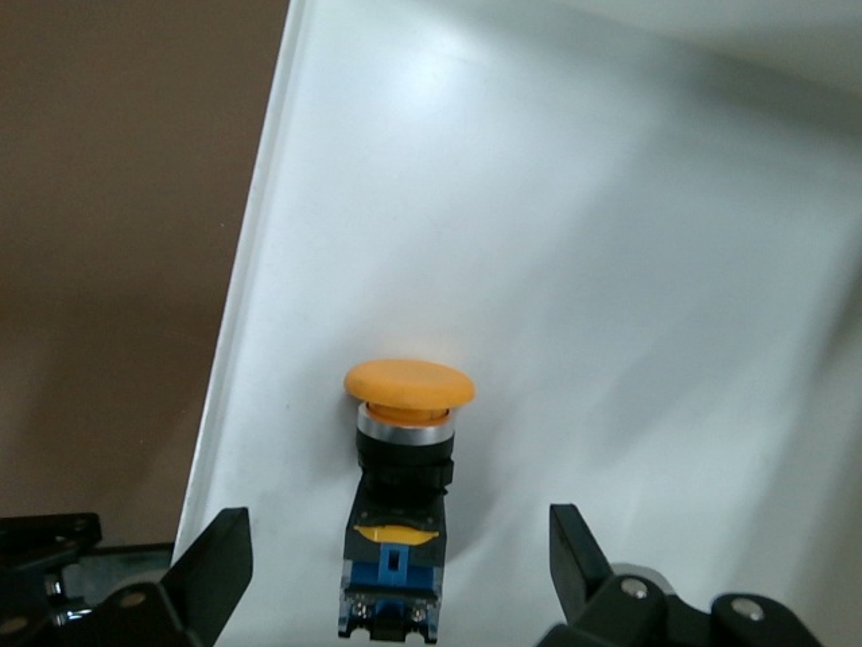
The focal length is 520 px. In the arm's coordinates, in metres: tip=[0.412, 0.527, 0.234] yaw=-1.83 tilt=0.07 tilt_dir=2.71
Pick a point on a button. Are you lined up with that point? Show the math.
Button: at (403, 460)
Spot straight below the gripper: (399, 515)
Gap right in the image ≈ 0.001 m
Gap up in the image ≈ 0.015 m
Image right, in the arm's axes = (cos(yaw), sin(yaw)) = (cos(-1.83), sin(-1.83)) = (-0.256, -0.967)
Image up, in the arm's axes = (-sin(yaw), cos(yaw)) = (0.967, -0.256)
Move = gap right × image right + gap up × image up = 0.001 × (-0.256, -0.967) + 0.015 × (0.967, -0.256) = (0.014, -0.005) m
Target = tip + move = (0.412, 0.527) + (0.014, -0.005) = (0.426, 0.522) m
Length of the move = √(0.014² + (-0.005)²) = 0.015 m
Lined up (within 0.02 m)? 0.015 < 0.02, so yes
